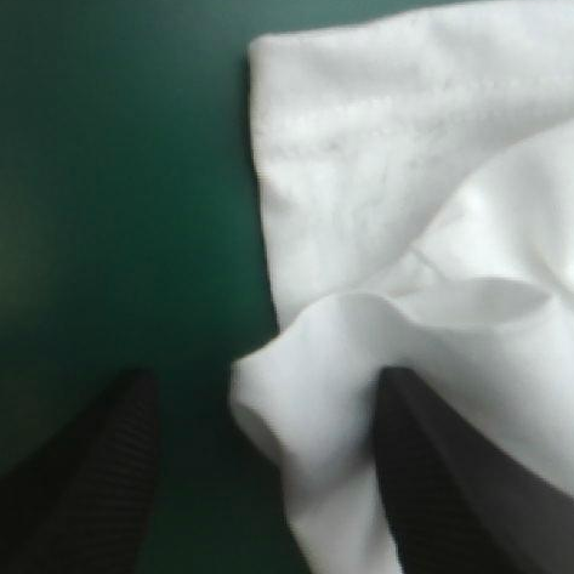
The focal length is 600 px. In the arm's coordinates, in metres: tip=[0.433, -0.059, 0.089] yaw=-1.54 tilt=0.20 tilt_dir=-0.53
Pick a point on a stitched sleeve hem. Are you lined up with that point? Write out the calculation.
Stitched sleeve hem: pixel (392, 119)
Going straight down, the gripper lands at: (273, 410)
Error right in the image ≈ 0.025 m
Error up in the image ≈ 0.057 m
Image right, in the arm's axes = (cos(yaw), sin(yaw)) = (cos(-1.54), sin(-1.54)) = (0.031, -1.000)
Image up, in the arm's axes = (-sin(yaw), cos(yaw)) = (1.000, 0.031)
Move = error right × image right + error up × image up = 0.025 × (0.031, -1.000) + 0.057 × (1.000, 0.031) = (0.058, -0.023) m
Goal = tip + move = (0.433, -0.059) + (0.058, -0.023) = (0.491, -0.082) m
Length of the move = √(0.058² + (-0.023)²) = 0.062 m
Lined up (within 0.02 m)? 0.062 ≥ 0.02, so no
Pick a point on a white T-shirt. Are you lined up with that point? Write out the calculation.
White T-shirt: pixel (465, 234)
Going straight down, the gripper lands at: (273, 410)
Error right in the image ≈ 0.040 m
Error up in the image ≈ 0.034 m
Image right, in the arm's axes = (cos(yaw), sin(yaw)) = (cos(-1.54), sin(-1.54)) = (0.031, -1.000)
Image up, in the arm's axes = (-sin(yaw), cos(yaw)) = (1.000, 0.031)
Move = error right × image right + error up × image up = 0.040 × (0.031, -1.000) + 0.034 × (1.000, 0.031) = (0.035, -0.039) m
Goal = tip + move = (0.433, -0.059) + (0.035, -0.039) = (0.468, -0.098) m
Length of the move = √(0.035² + (-0.039)²) = 0.052 m
Lined up (within 0.02 m)? 0.052 ≥ 0.02, so no
